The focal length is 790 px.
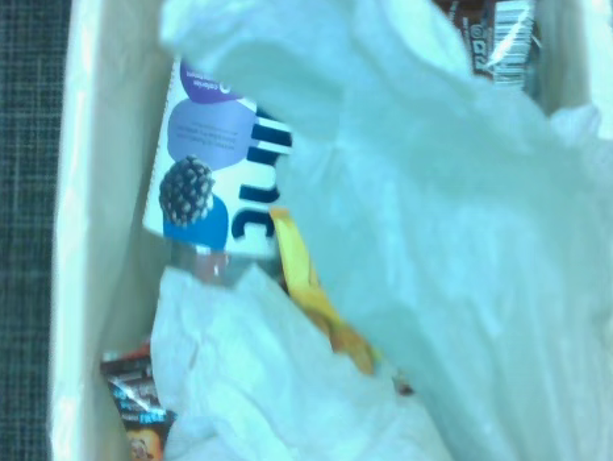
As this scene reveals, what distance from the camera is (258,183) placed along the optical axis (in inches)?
10.84

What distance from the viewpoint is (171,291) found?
277 mm

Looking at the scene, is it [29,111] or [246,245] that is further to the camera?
[29,111]

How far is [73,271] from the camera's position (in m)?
0.267

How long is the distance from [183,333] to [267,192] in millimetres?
56

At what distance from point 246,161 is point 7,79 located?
222 millimetres

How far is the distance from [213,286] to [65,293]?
0.048 m

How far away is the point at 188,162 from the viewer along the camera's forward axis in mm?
276

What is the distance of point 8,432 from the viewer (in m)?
0.432

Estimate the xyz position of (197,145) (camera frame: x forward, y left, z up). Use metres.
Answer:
(0.274, 0.037, 0.029)

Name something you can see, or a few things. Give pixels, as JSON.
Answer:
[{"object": "tissue", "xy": [445, 253]}, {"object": "bin", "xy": [96, 174]}]

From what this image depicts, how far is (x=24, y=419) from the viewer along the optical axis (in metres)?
0.431

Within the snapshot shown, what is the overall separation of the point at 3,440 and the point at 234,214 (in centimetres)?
23.8

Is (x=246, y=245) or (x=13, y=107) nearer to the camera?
(x=246, y=245)

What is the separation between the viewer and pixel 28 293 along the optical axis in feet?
1.417

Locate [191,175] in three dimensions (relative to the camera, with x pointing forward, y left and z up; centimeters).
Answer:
(27.5, 4.0, 1.9)

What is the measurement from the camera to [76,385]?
0.267m
